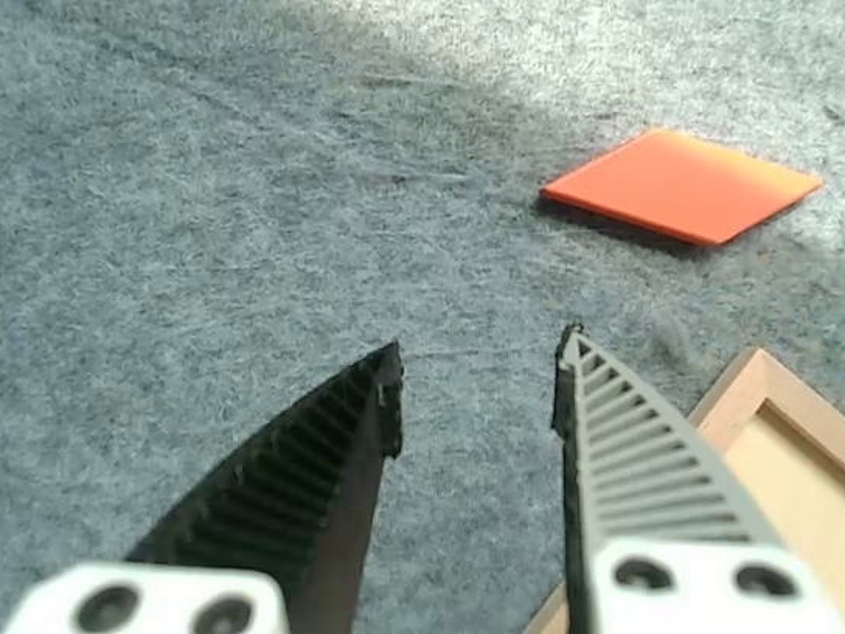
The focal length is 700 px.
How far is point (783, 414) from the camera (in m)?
0.185
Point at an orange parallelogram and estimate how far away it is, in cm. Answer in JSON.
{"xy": [681, 184], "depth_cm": 18.2}
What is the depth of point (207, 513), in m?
0.087
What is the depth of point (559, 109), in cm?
19.0
